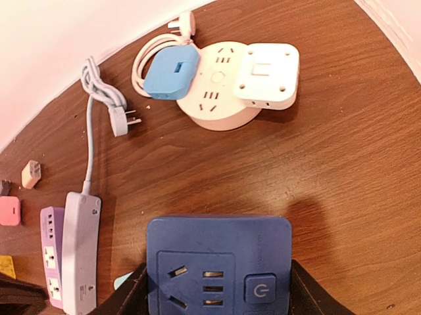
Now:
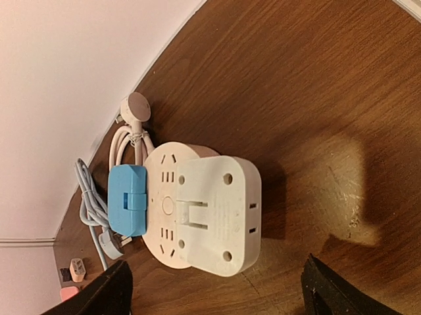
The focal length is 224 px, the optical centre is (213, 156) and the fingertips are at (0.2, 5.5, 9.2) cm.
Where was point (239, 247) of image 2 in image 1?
[291, 84]
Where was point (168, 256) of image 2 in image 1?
[206, 112]
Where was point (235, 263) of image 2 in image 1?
[287, 93]
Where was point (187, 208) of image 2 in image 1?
[252, 66]
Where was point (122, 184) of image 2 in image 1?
[177, 57]
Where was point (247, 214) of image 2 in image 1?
[297, 70]
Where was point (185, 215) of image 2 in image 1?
[250, 70]
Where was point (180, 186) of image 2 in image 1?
[248, 55]
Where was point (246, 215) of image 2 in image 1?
[297, 71]
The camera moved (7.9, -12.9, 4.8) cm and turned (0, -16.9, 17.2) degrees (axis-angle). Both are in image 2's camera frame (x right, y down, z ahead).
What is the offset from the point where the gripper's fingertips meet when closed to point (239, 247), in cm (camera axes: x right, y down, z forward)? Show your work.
Same point in image 1: (291, 84)
Lens distortion: too large to triangulate
Depth ~ 10.2 cm
Right of the camera ~ 1.2 cm
Down from the camera ~ 4.4 cm
From the fingertips = (right, down, depth) - fingertips = (1.2, 4.4, 10.2) - (0.2, 5.5, 9.2) = (1.0, -1.1, 1.0) cm
Is that point where the fingertips would close? maybe
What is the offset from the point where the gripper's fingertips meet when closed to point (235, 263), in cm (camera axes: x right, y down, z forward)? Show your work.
Same point in image 1: (287, 93)
Lens distortion: too large to triangulate
Depth ~ 10.2 cm
Right of the camera ~ 1.1 cm
Down from the camera ~ 5.3 cm
From the fingertips = (right, down, depth) - fingertips = (1.1, 5.3, 10.2) - (0.2, 5.5, 9.2) = (0.9, -0.2, 1.0) cm
Is that point where the fingertips would close? maybe
